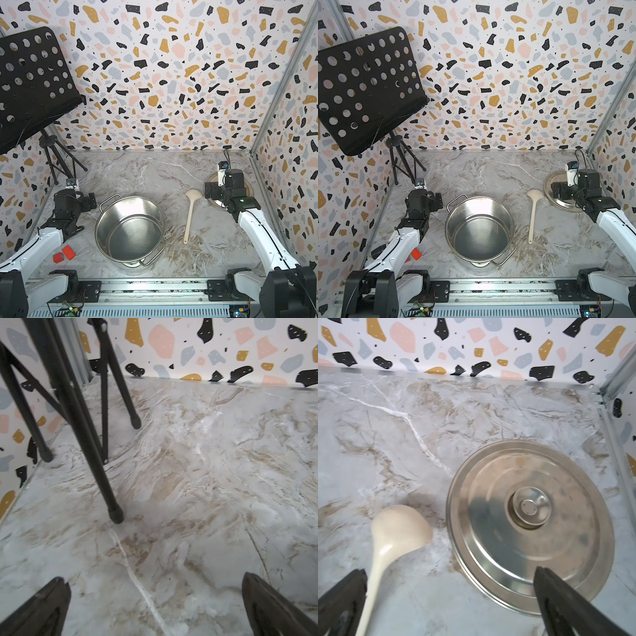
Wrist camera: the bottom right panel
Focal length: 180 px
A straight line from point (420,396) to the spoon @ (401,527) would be 29.2 cm long.
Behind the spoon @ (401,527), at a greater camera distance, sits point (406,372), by 21.3 cm.
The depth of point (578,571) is 27.1 cm.
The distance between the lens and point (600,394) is 45.4 cm.
